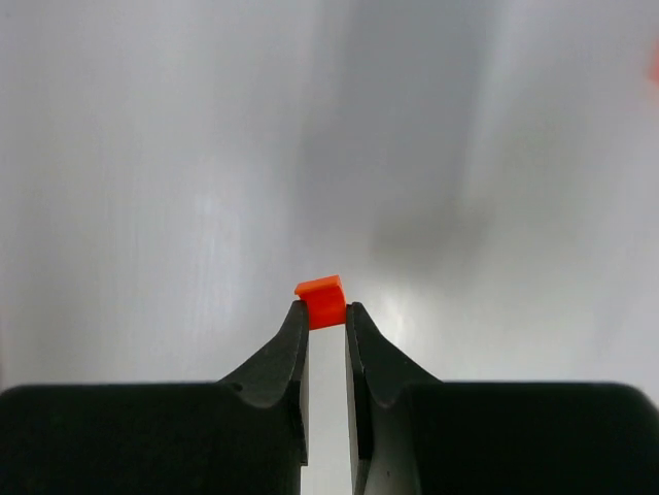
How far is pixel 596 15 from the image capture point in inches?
6.03

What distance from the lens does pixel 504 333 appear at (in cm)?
19.3

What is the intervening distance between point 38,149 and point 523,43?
232 millimetres

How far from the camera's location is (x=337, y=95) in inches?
6.90

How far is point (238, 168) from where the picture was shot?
191 millimetres

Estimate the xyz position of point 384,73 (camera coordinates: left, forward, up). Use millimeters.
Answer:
(-20, 170, 75)

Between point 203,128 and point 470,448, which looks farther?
point 203,128

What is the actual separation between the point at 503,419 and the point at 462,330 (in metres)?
0.172

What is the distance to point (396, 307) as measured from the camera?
0.198 metres

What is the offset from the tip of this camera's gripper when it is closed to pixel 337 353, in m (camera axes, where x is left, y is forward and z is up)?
(-0.003, 0.061, -0.030)

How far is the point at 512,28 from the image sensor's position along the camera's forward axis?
0.158 meters

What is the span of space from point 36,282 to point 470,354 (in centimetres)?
23.9

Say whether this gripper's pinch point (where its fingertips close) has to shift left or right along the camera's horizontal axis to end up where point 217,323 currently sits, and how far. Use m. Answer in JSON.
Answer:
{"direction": "left", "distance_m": 0.061}

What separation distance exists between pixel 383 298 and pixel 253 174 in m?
0.086

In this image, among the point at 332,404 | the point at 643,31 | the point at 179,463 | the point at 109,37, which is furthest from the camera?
the point at 332,404

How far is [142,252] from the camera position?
21.1cm

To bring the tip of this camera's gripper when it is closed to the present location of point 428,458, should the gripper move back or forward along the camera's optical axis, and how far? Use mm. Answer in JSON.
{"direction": "back", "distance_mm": 114}

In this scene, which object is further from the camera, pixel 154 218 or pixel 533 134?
pixel 154 218

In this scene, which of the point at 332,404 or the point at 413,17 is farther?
the point at 332,404

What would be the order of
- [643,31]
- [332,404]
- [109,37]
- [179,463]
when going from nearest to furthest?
[179,463], [643,31], [109,37], [332,404]

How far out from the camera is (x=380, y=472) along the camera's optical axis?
0.062 m

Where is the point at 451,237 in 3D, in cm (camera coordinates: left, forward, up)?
(-5.2, 18.4, 0.7)

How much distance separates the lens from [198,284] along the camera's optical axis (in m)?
0.211

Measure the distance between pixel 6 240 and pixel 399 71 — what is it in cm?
22.6

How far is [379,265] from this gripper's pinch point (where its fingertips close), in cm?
5.2

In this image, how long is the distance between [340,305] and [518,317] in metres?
0.099

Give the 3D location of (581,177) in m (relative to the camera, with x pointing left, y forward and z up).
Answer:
(-0.103, 0.169, 0.031)
